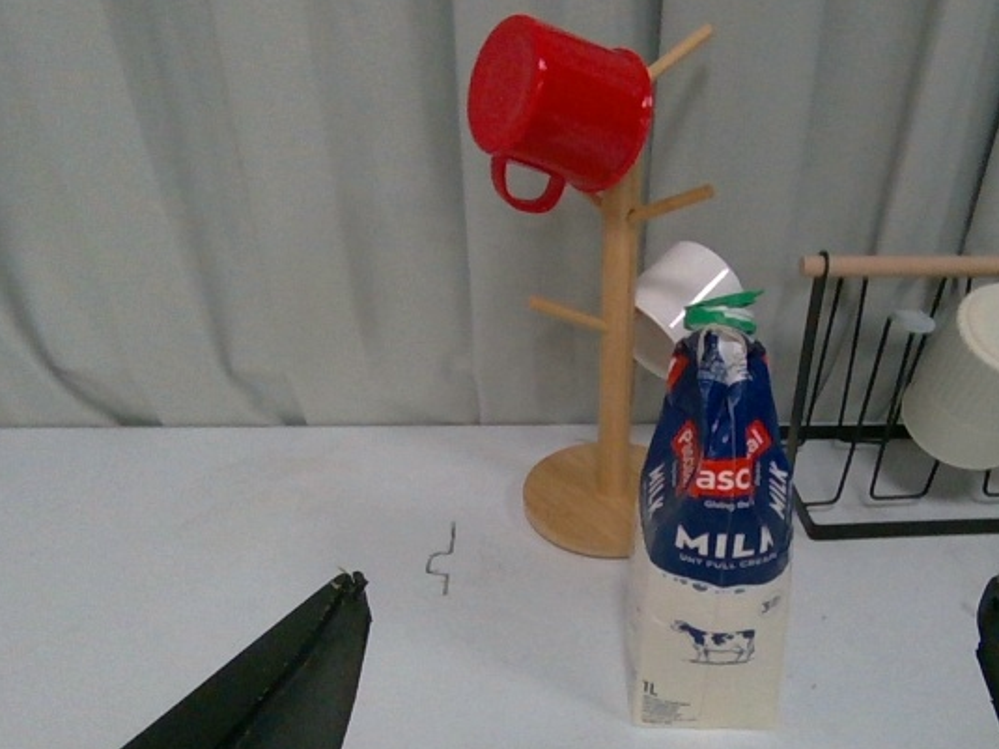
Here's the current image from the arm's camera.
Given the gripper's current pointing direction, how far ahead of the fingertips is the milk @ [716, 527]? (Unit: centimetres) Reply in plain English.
The approach depth from the fingertips to the milk @ [716, 527] is about 16.3 cm.
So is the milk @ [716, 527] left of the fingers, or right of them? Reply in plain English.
To line up with the milk @ [716, 527], the gripper must shift right.
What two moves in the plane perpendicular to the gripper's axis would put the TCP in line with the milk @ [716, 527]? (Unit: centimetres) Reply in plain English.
In gripper coordinates, pointing the fingers straight at the milk @ [716, 527] calls for a shift of 4.2 cm right and 11.8 cm down.
